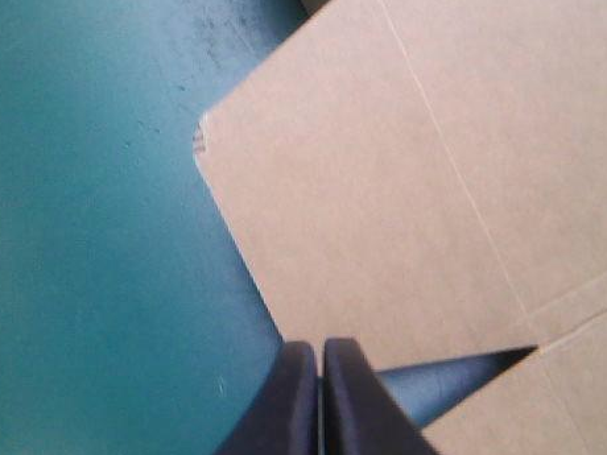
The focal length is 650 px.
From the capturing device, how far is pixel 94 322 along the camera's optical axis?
324 mm

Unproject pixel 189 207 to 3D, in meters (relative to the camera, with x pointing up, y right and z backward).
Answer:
(0.010, -0.059, -0.340)

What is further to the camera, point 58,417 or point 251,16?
point 251,16

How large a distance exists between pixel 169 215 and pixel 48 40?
0.128 m

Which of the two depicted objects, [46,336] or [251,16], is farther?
[251,16]

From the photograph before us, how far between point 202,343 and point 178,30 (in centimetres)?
17.7

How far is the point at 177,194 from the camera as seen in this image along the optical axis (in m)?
0.342

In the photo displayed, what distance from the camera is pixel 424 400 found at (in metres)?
0.309

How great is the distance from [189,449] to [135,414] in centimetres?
3.0

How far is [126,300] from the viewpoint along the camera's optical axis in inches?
12.86

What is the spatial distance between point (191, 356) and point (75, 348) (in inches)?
2.22

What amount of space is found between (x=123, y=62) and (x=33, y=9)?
6.4 centimetres

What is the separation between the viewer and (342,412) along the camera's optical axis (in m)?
0.092

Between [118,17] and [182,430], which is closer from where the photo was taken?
[182,430]

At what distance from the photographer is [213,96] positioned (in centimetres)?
35.8

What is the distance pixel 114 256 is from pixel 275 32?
0.501 ft

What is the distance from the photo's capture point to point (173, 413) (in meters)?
0.310

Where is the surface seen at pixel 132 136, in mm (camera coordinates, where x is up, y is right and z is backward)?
(49, -92, -352)

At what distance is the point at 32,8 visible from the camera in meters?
0.377

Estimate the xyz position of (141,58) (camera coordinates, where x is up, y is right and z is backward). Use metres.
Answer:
(0.095, -0.090, -0.366)

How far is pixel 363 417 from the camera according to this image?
89 mm
